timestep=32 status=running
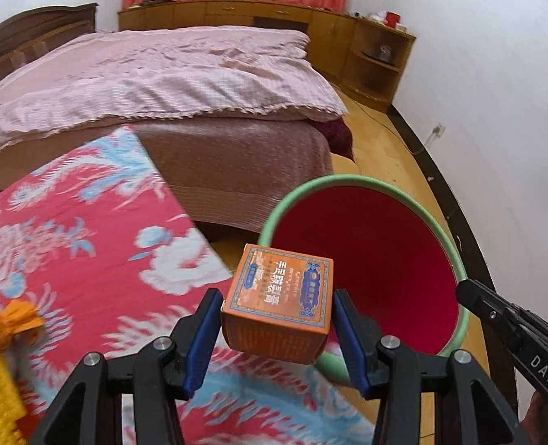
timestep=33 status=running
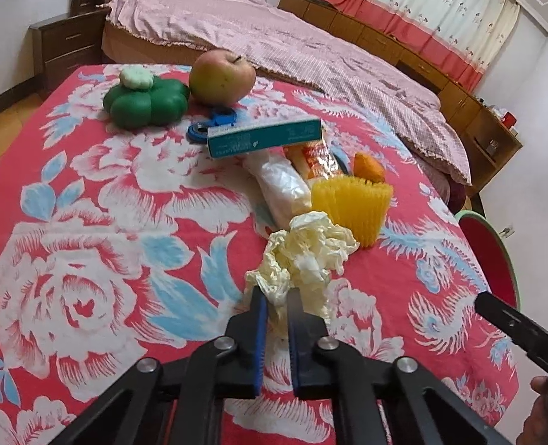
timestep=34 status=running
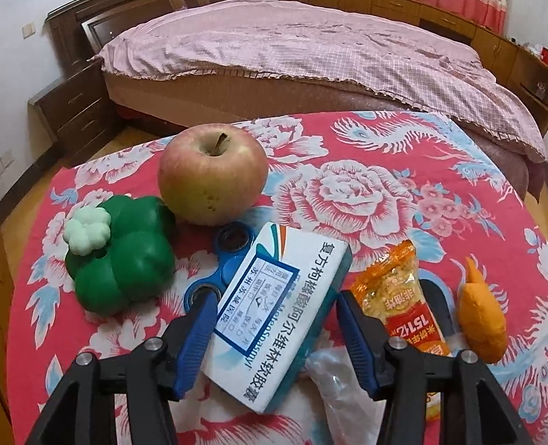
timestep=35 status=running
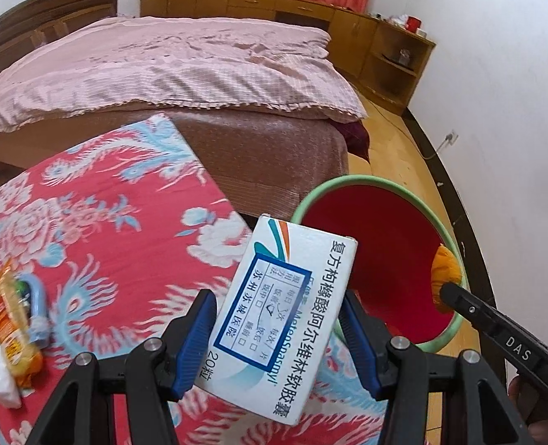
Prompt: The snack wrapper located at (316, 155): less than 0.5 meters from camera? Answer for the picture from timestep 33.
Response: yep

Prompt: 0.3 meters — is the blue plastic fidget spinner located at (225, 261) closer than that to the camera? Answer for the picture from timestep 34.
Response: yep

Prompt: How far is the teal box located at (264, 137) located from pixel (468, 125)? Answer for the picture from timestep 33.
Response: 2.816 meters

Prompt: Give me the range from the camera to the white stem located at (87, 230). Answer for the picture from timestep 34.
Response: 0.134 meters

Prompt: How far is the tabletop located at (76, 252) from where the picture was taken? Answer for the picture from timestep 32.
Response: 0.174 meters

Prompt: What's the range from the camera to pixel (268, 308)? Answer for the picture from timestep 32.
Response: 0.102 meters

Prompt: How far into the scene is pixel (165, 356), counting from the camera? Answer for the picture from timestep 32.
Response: 0.066 meters

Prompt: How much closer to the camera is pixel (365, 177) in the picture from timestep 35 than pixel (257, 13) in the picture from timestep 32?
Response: 1.680 meters

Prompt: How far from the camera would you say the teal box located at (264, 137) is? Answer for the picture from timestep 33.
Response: 0.183 meters

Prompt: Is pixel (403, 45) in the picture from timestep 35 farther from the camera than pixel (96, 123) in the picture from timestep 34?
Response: yep

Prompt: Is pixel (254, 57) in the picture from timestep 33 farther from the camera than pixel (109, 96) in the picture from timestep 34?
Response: nope

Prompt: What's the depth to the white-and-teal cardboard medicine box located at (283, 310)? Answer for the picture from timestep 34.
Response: 0.107 meters

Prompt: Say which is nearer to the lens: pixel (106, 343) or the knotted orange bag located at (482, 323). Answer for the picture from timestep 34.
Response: the knotted orange bag located at (482, 323)

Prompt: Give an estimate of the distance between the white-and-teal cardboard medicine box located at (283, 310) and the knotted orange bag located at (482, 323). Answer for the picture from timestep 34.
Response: 0.106 meters

